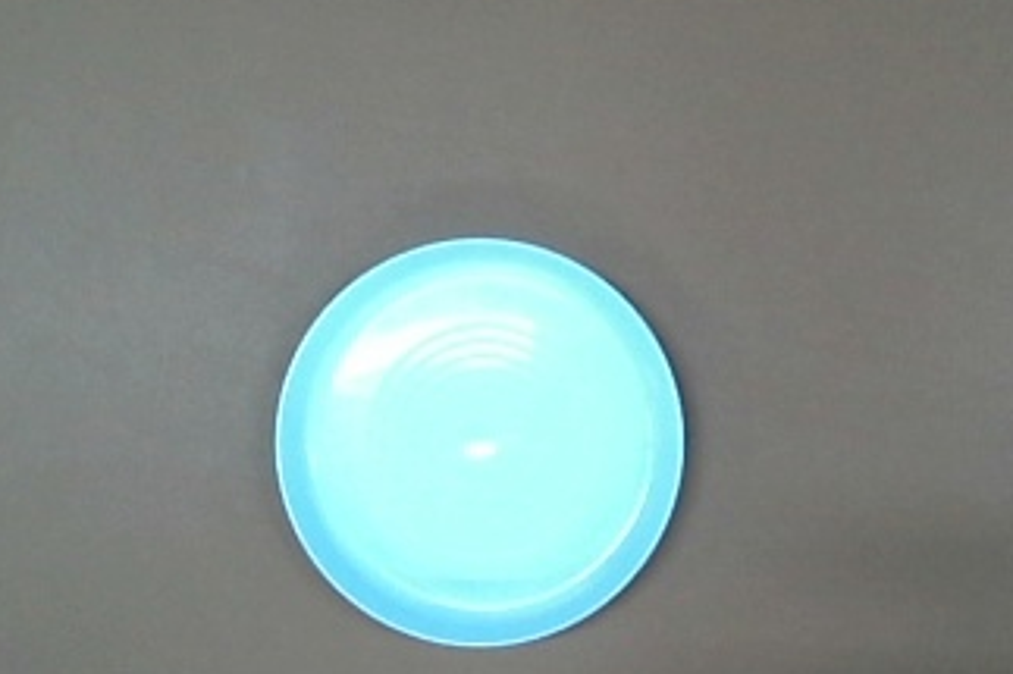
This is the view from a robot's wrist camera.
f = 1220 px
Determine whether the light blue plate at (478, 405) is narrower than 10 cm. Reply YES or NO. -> NO
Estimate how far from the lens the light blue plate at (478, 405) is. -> approximately 56.5 cm
